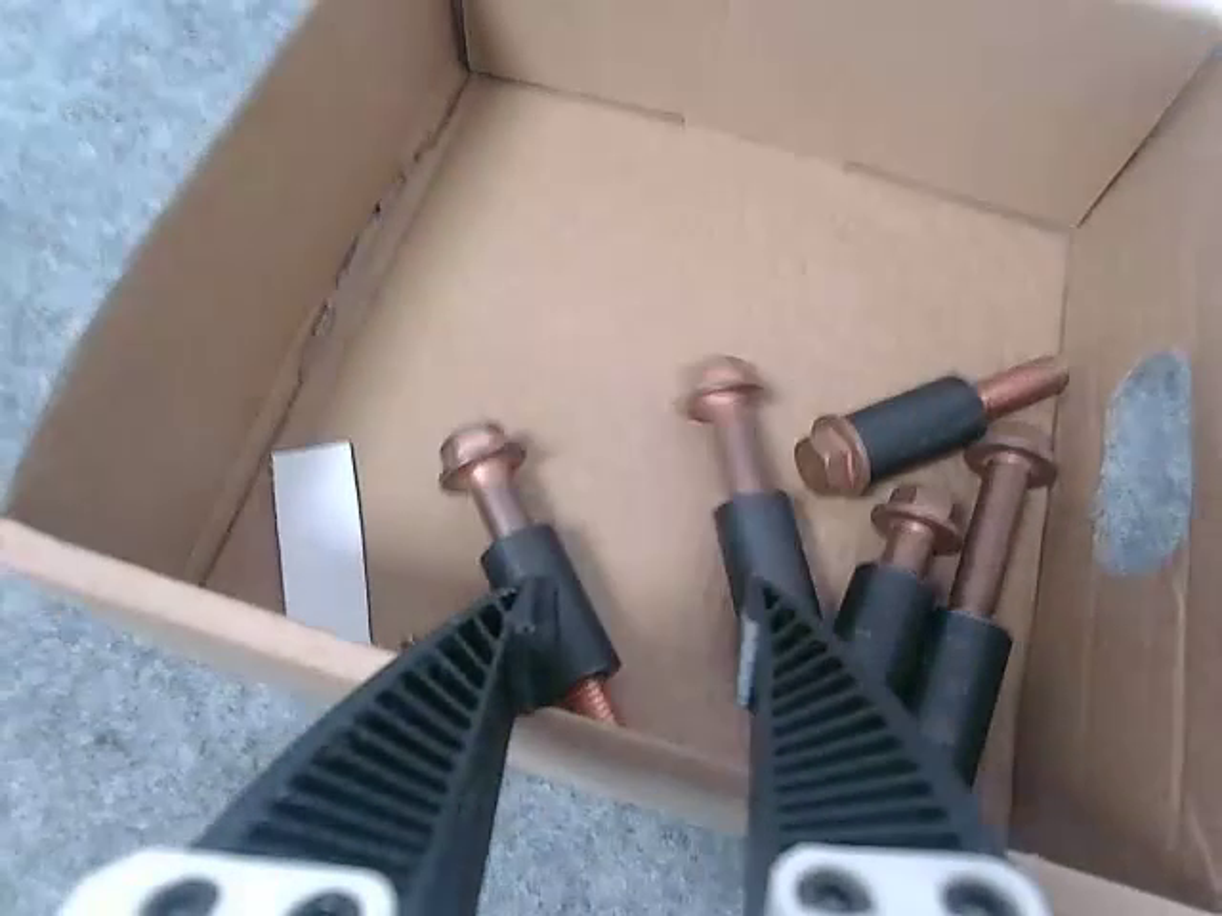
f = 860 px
[request] Can you confirm whether the bolt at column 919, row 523 is narrower than 0.8 centimetres? Return a boolean.
[reply] false
[request] Across the image, toward the box at column 506, row 208, which way does the bolt need to go? Left or right?
[reply] left
[request] In the photo, compared with the bolt, is the box at column 506, row 208 down or up?
[reply] up
